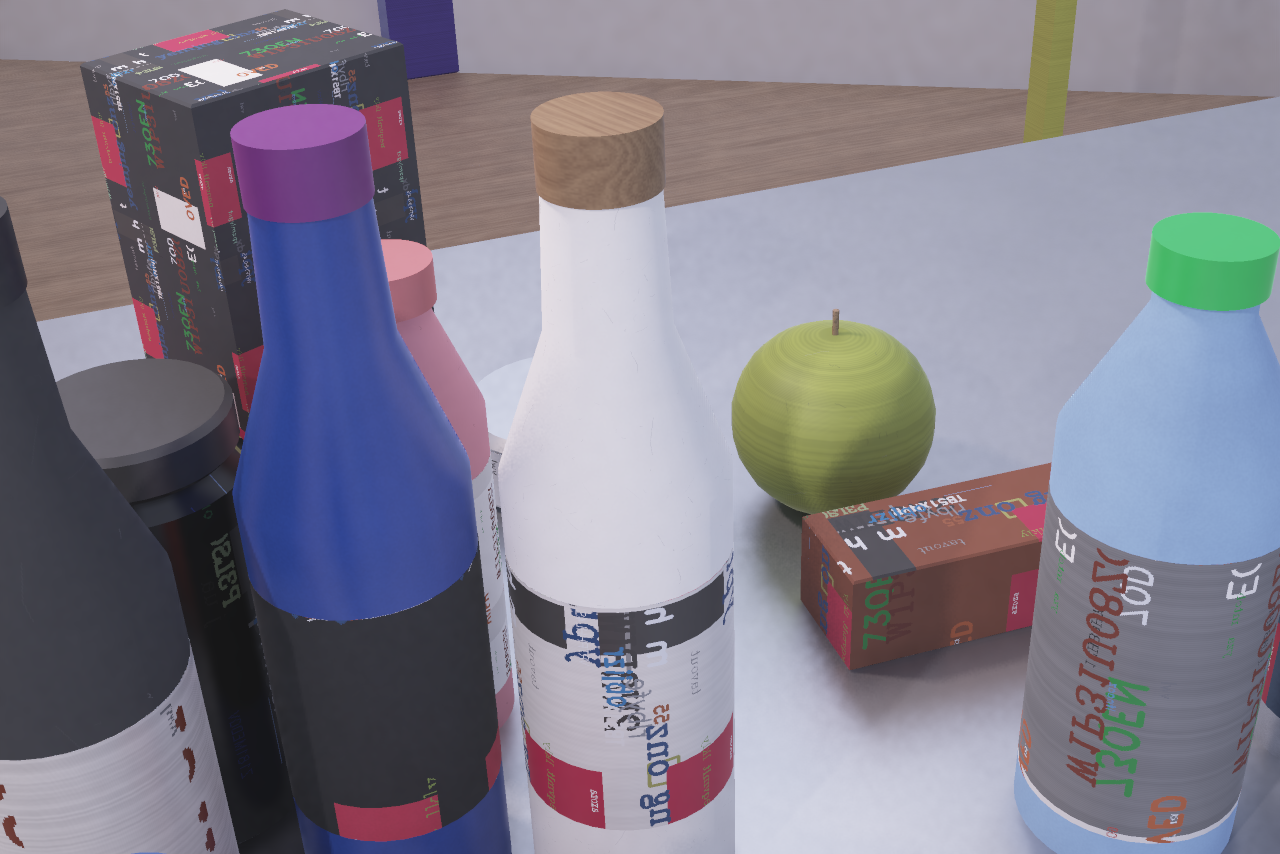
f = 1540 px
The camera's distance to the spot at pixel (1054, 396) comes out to 69.1 cm.
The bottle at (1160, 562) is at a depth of 39.3 cm.
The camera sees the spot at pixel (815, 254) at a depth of 83.1 cm.
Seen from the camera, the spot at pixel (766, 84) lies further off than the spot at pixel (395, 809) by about 300.0 cm.
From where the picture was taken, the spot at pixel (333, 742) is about 40.1 cm away.
